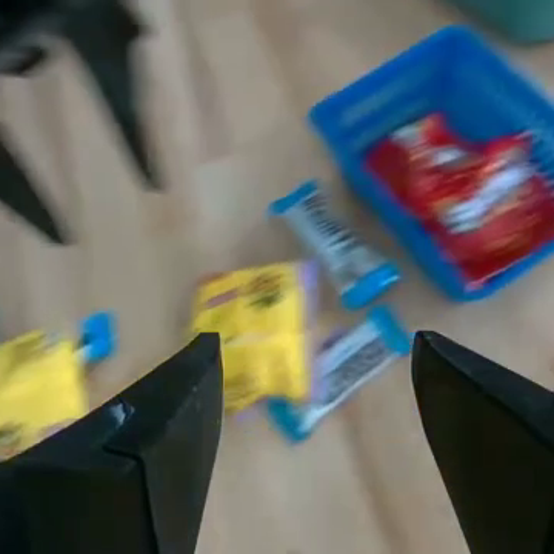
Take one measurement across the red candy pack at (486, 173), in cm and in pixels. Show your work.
Actual span ≈ 8.2 cm
Opposite edges: (425, 226), (527, 139)
Span in pixels = sqrt((527 - 425)^2 + (226 - 139)^2) = 134 px
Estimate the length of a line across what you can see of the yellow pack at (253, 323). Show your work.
Actual span ≈ 7.8 cm
Opposite edges: (253, 268), (253, 402)
Span in pixels = 402 - 268 = 134 px
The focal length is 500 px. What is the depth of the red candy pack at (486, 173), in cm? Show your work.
Depth = focal length * actual span / span in pixels = 500 * 8.2 / 134 = 30.6 cm
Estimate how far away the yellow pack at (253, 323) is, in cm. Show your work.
Depth = focal length * actual span / span in pixels = 500 * 7.8 / 134 = 29.1 cm
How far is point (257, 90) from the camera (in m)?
0.394
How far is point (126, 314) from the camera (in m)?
0.336
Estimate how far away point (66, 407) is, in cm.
30.1
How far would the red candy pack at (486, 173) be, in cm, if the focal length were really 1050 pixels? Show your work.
Depth = focal length * actual span / span in pixels = 1050 * 8.2 / 134 = 64.3 cm
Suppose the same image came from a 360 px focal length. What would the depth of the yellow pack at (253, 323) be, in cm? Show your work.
Depth = focal length * actual span / span in pixels = 360 * 7.8 / 134 = 21.0 cm
